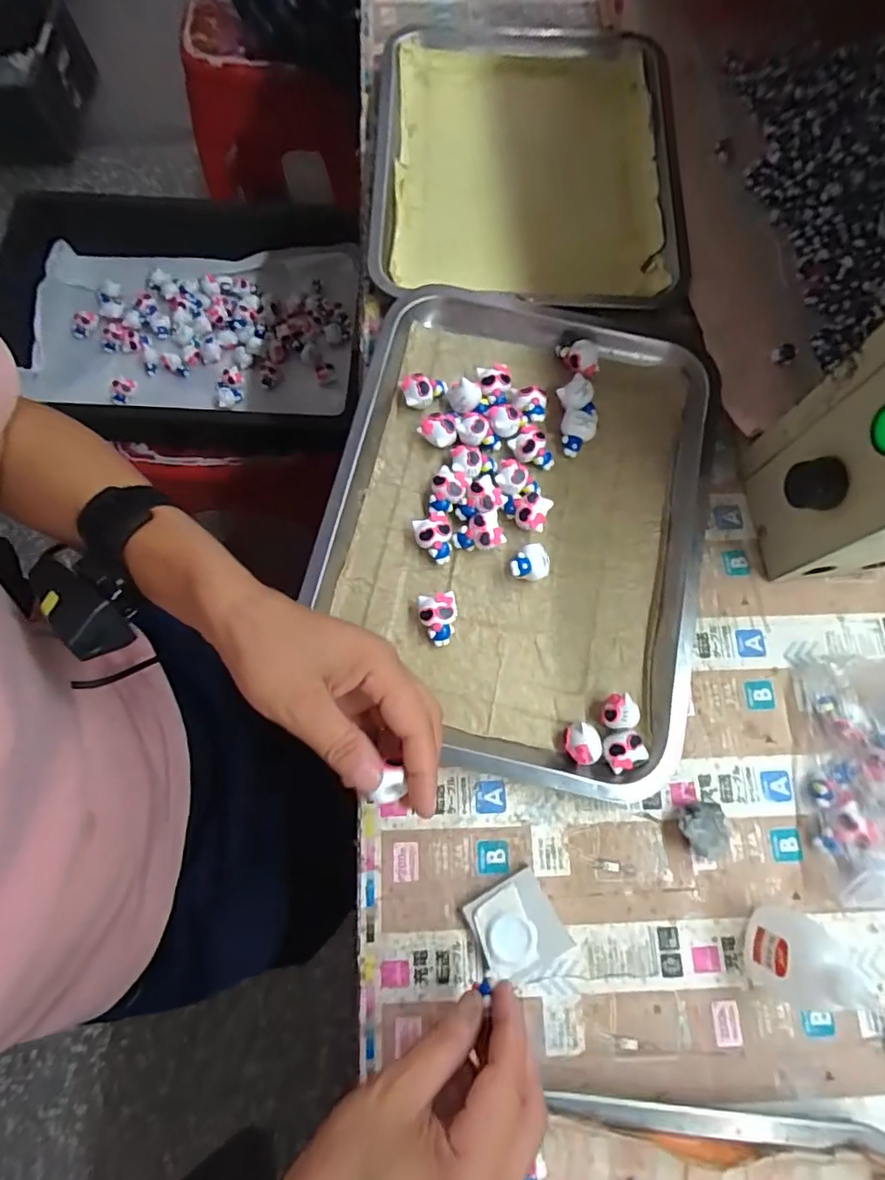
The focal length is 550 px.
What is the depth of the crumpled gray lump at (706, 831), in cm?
35.4
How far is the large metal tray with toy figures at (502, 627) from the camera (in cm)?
40.1
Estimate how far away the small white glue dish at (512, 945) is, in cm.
33.1
